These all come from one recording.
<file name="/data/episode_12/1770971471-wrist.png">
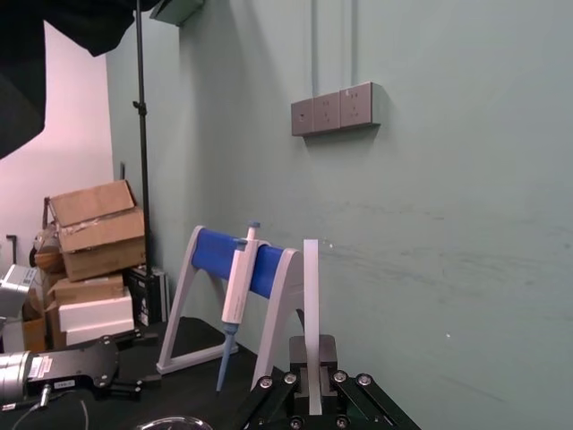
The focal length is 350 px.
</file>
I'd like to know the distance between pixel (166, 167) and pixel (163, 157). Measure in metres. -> ~0.06 metres
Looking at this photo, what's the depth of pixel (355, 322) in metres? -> ~0.86 metres
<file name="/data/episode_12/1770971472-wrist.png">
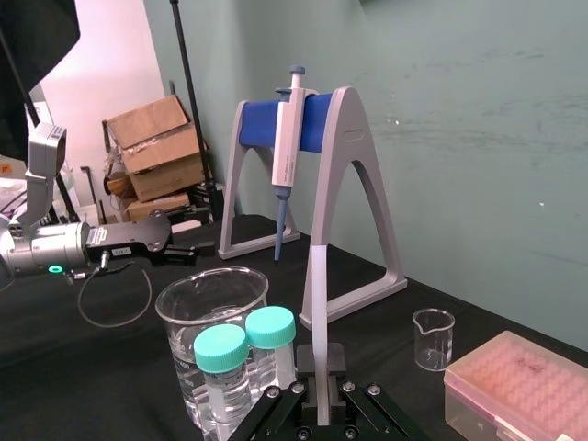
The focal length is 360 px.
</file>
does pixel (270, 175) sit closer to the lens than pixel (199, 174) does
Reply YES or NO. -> YES
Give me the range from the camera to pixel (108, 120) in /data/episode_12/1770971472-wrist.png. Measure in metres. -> ~1.69 metres
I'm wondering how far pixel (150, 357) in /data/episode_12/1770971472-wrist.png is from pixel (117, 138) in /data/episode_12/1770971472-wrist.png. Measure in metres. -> ~1.57 metres
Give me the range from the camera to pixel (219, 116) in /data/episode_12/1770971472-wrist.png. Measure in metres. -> ~1.69 metres
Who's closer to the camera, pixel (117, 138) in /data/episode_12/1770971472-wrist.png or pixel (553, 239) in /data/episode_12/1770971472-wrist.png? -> pixel (553, 239) in /data/episode_12/1770971472-wrist.png
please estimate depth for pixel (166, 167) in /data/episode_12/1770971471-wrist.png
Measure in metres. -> ~1.69 metres
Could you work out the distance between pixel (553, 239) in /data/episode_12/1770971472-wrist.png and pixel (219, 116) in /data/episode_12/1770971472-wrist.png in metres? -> ~1.45 metres
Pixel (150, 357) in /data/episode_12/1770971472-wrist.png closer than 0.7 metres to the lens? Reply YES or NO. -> YES
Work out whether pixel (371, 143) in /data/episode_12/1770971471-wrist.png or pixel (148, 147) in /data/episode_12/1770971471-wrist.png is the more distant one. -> pixel (148, 147) in /data/episode_12/1770971471-wrist.png
